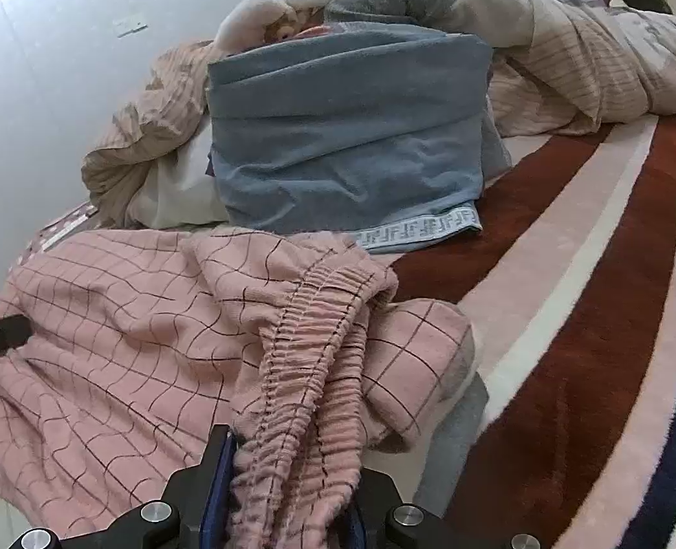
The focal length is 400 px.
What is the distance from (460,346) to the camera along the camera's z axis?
0.131m

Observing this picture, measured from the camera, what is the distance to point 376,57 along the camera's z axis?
1.050ft

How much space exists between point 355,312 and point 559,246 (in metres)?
0.303

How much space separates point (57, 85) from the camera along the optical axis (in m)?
1.331

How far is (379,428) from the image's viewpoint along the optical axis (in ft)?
0.354

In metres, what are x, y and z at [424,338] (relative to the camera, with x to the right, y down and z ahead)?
(0.029, 0.020, 0.128)

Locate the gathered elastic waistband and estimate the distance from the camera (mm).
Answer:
(316, 350), 99 mm

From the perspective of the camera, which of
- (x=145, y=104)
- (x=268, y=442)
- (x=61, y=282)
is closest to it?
(x=268, y=442)

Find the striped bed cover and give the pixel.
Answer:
(639, 286)

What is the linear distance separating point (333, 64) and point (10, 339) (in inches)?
12.70

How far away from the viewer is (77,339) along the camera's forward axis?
17.2 cm

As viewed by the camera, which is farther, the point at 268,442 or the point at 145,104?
the point at 145,104

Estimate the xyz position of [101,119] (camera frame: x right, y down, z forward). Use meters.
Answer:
(-1.063, -0.784, 1.538)

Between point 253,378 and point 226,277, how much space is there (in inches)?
1.54

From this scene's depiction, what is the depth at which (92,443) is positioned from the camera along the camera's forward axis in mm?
117

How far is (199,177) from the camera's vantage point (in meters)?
0.439

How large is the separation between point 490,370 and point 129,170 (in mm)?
523

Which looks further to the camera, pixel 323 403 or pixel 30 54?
pixel 30 54

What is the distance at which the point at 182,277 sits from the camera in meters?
0.188
